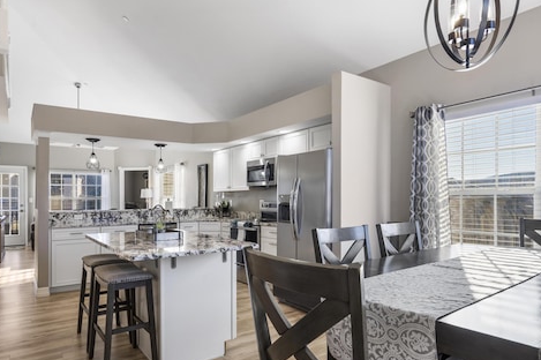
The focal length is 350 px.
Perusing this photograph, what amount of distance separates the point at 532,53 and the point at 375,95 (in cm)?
132

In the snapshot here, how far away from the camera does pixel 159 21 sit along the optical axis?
442 centimetres

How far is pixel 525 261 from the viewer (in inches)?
80.1

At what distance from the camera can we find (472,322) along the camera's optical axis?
104 centimetres

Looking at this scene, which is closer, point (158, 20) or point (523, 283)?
point (523, 283)

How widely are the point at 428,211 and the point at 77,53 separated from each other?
5.53 meters

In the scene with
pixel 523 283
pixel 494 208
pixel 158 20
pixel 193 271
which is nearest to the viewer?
pixel 523 283

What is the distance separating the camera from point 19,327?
3213 mm

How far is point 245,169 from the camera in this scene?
5.68 metres

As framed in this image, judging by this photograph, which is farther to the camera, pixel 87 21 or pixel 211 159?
pixel 211 159

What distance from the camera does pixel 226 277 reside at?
277cm

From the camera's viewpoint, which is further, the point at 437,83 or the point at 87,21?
the point at 87,21

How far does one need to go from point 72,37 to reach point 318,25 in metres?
3.72

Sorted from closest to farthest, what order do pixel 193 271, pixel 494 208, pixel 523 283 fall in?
pixel 523 283 → pixel 193 271 → pixel 494 208

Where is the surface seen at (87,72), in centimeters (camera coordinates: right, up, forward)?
(-317, 185, 602)

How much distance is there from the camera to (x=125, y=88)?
20.8 feet

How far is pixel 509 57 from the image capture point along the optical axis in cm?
319

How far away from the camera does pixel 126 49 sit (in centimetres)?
521

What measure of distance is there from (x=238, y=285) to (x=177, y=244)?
100 inches

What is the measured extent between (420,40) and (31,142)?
927cm

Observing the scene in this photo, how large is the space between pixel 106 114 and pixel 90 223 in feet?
4.99

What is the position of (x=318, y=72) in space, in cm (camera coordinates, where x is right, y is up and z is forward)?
(58, 132, 448)

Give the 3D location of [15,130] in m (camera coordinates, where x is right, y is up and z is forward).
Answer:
(-5.99, 1.14, 8.05)
